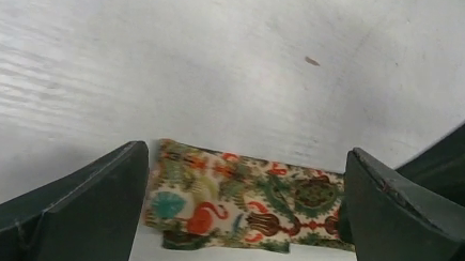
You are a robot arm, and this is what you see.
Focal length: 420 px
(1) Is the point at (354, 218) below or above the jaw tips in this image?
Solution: Below.
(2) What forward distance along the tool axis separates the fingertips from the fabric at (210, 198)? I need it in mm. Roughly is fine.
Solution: 15 mm.
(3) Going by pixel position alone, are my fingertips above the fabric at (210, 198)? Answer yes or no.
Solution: Yes.
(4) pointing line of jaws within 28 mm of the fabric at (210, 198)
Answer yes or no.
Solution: No.
